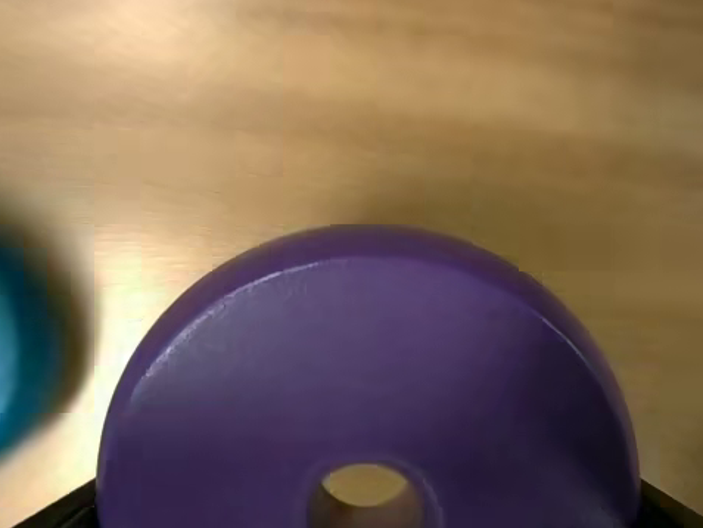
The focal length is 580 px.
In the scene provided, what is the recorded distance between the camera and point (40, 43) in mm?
126

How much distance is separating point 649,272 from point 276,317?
0.099 m

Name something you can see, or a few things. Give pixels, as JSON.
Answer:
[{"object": "wide purple ring", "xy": [230, 429]}]

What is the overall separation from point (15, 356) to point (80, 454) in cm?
3.3

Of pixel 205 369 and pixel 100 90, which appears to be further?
pixel 100 90

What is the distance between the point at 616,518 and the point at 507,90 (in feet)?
0.291

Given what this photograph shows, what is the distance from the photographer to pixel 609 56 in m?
0.123

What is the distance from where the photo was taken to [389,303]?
66 millimetres

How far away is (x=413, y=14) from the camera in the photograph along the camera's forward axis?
0.123m

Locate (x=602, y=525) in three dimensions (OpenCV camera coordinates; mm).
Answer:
(33, 34, 72)

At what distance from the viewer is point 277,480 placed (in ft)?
0.228

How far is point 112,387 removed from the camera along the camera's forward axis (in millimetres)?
135

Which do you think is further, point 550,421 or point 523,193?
point 523,193

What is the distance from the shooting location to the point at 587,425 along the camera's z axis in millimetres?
69

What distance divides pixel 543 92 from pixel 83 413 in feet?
0.423

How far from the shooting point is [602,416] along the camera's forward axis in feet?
0.225

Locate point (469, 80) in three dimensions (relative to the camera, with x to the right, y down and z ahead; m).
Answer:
(0.025, -0.039, 0.125)
